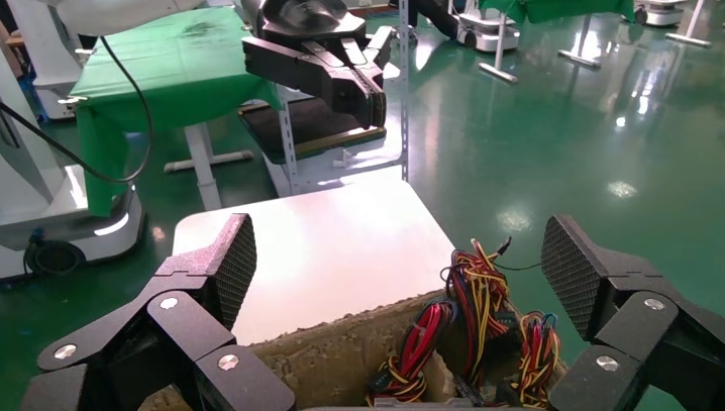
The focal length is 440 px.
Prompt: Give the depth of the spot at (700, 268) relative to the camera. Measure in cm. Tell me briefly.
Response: Somewhere near 171 centimetres.

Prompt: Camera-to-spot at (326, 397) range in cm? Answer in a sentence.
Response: I'd estimate 46 centimetres.

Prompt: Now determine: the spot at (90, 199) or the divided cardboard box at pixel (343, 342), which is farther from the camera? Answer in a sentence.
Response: The spot at (90, 199) is further.

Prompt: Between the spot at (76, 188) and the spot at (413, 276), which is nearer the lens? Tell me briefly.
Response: the spot at (413, 276)

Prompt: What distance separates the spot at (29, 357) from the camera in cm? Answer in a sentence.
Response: It's roughly 155 centimetres from the lens.

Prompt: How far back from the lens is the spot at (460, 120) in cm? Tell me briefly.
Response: Roughly 295 centimetres.

